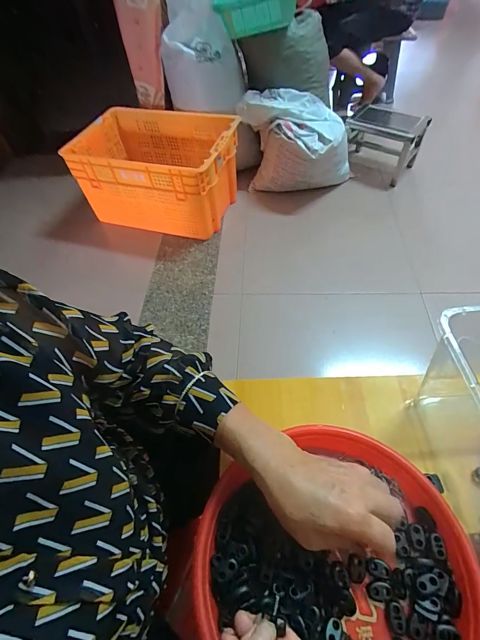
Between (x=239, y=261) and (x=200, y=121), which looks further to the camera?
(x=239, y=261)

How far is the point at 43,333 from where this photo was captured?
0.857 ft

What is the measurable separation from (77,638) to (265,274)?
5.811ft

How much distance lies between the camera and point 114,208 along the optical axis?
1.411m

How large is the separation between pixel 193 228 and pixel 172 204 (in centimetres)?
12.2

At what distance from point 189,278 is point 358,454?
100.5 cm

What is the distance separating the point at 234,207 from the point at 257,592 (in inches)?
63.21

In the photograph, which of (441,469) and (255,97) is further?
(255,97)

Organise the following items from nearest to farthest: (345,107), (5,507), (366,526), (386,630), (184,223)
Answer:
(5,507)
(366,526)
(386,630)
(184,223)
(345,107)

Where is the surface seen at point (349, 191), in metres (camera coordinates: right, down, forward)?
(0.525, -0.614, 1.563)

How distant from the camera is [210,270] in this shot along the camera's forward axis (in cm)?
127.3

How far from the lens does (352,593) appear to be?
28.9 centimetres

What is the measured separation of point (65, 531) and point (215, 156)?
1171 millimetres

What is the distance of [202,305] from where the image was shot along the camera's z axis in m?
1.161

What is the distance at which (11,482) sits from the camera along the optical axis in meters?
0.198

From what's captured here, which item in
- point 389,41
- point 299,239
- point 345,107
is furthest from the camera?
point 345,107

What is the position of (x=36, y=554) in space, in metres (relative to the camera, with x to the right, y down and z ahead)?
(-0.132, 0.152, 0.212)

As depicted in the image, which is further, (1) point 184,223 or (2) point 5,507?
(1) point 184,223

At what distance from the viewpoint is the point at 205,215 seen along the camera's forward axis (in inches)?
49.12

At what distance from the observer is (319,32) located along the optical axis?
53.44 inches

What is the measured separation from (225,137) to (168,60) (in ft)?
1.702

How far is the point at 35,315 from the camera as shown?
0.847 feet

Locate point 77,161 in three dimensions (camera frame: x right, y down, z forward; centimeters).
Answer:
(-62.2, -61.0, 125.4)
